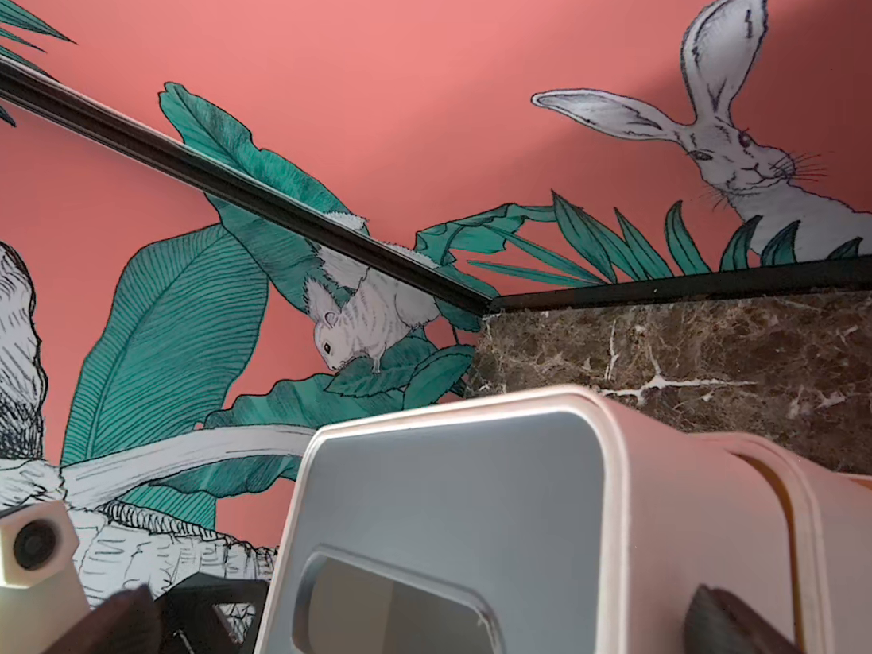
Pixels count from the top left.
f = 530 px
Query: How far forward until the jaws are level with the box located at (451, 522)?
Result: 1.5 inches
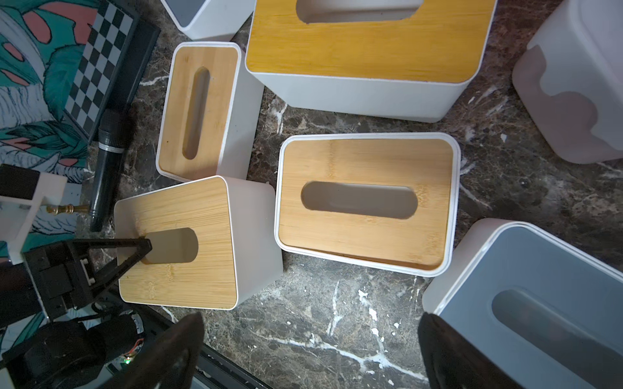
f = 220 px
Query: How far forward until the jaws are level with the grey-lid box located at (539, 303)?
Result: 2.3 inches
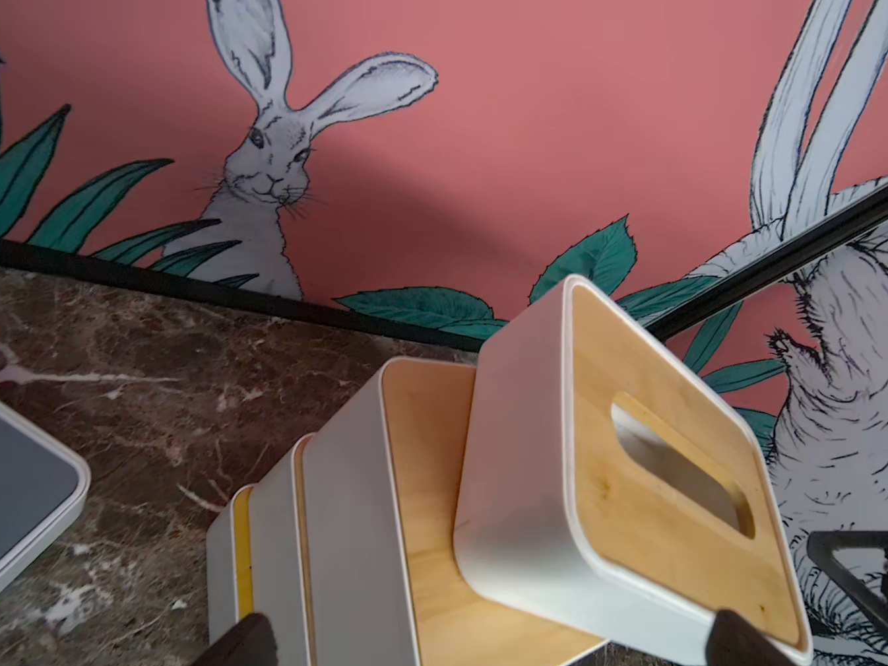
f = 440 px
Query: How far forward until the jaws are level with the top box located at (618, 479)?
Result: 2.5 inches
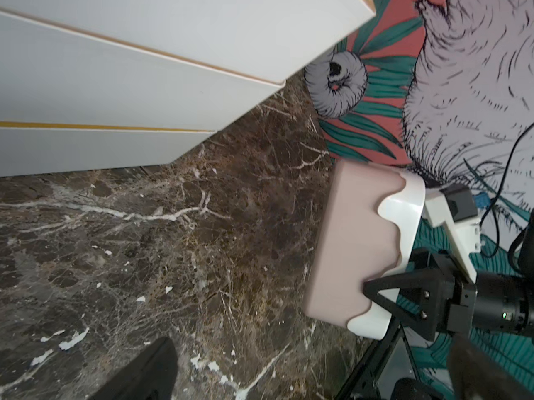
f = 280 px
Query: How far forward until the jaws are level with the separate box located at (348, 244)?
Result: 6.9 inches
